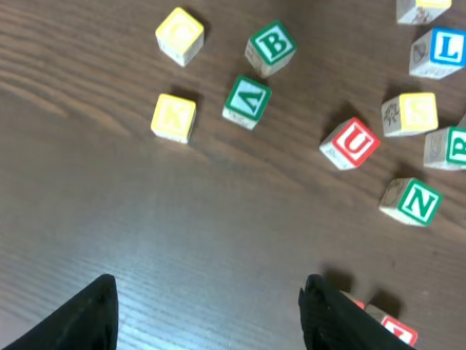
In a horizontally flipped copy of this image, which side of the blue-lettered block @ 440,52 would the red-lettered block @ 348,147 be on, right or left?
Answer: right
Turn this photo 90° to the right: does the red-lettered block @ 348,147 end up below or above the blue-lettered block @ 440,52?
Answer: above
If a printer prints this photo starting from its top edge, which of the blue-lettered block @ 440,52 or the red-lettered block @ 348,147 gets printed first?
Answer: the blue-lettered block
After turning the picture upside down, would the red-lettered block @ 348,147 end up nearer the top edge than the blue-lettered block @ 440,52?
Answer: yes
